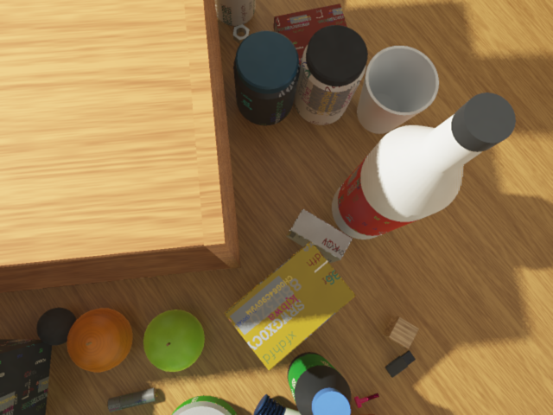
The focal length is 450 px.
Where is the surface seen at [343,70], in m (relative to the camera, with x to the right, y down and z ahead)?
(0.067, -0.136, 0.448)

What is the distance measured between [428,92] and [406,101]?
5.2 cm

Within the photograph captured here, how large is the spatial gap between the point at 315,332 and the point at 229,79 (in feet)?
1.074

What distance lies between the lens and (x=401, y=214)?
36.9 centimetres

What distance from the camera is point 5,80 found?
0.241 meters

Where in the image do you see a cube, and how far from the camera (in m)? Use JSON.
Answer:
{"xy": [401, 331], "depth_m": 0.503}

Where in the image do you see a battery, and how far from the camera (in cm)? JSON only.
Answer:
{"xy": [132, 399], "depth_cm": 48.6}

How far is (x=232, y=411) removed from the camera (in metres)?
0.486

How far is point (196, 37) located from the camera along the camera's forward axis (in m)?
0.250

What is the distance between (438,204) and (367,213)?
0.262 ft

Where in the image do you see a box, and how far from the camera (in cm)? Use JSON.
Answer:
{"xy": [289, 305], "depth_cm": 36.2}

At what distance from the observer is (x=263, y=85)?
459mm

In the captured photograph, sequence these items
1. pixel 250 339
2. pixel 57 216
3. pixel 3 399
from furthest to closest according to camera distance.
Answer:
pixel 3 399 > pixel 250 339 > pixel 57 216

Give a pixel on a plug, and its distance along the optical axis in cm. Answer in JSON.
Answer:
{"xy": [399, 363], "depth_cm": 51.4}

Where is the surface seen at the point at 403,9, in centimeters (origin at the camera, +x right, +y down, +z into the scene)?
(16.9, -26.3, 60.0)

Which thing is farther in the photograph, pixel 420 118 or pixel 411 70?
pixel 420 118

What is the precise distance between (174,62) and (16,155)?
9.5 centimetres

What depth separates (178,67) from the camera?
0.810 ft

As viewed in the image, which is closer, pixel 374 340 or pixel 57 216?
pixel 57 216

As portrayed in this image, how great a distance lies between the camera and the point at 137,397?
1.599 feet

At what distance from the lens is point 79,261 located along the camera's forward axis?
0.512 metres
